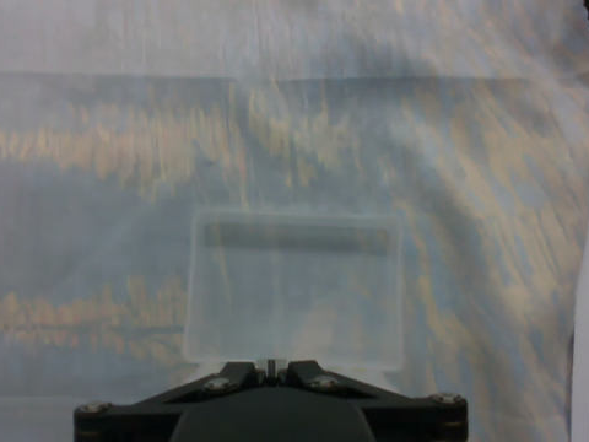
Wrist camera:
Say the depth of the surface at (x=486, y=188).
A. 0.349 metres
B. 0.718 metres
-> A.
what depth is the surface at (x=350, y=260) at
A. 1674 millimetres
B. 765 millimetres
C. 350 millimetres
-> C.
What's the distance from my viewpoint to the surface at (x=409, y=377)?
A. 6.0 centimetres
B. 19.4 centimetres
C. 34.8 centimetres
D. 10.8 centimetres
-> C.
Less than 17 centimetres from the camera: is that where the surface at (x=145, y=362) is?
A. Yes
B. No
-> B.
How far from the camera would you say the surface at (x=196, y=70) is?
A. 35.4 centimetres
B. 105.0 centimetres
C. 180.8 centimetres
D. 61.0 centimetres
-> A.
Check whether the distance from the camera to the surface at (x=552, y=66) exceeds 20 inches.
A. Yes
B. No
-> B.
